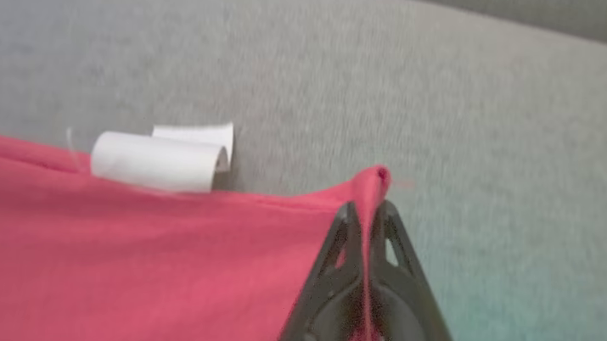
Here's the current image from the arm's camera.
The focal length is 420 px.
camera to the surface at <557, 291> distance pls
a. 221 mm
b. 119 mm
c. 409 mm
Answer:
b.
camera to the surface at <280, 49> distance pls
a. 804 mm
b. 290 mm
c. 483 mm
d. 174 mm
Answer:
d.
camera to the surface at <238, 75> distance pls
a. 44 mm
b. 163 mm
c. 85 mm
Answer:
b.
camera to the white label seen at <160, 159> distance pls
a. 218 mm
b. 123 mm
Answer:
b.
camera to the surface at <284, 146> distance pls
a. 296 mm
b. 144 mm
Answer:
b.
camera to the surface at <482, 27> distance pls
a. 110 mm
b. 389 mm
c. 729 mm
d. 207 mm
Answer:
d.
